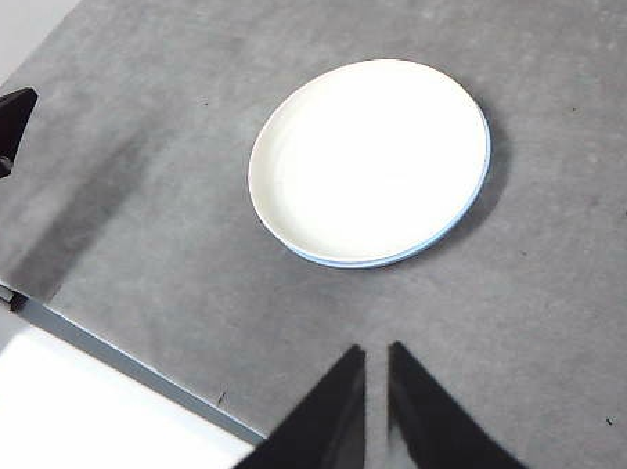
**Could you estimate how far the white plate seen at (367, 157) is from the camera? Tell me briefly.**
About 534 mm from the camera.

**Please compare the spot at (353, 60) and the blue plate seen at (396, 256) and say which is nearer to the camera. Answer in a sentence.**
The blue plate seen at (396, 256) is closer.

**Report the point-to-point distance between the blue plate seen at (396, 256) and the white plate seen at (367, 157). Tell me briefly.**
Roughly 115 mm.

**Would you say the spot at (566, 83) sits under 740 mm away from the camera?**
yes

**Which one is closer to the lens, the spot at (94, 10) or the spot at (379, 346), in this image? Answer in a sentence.**
The spot at (379, 346) is closest.

